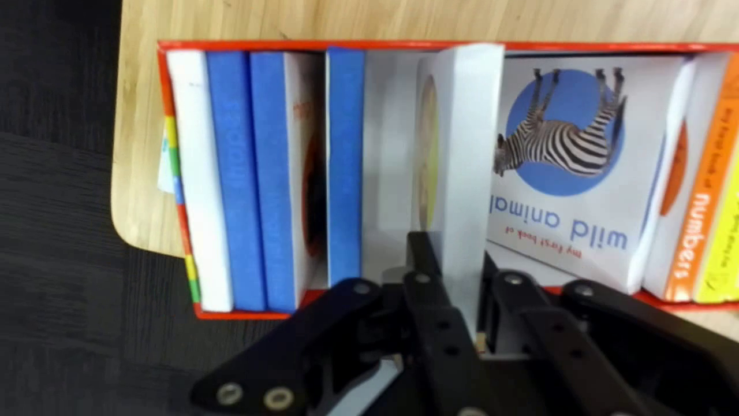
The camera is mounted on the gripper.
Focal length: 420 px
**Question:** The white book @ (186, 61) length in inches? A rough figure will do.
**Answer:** 4

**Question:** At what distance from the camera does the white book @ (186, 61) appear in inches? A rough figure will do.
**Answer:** 5

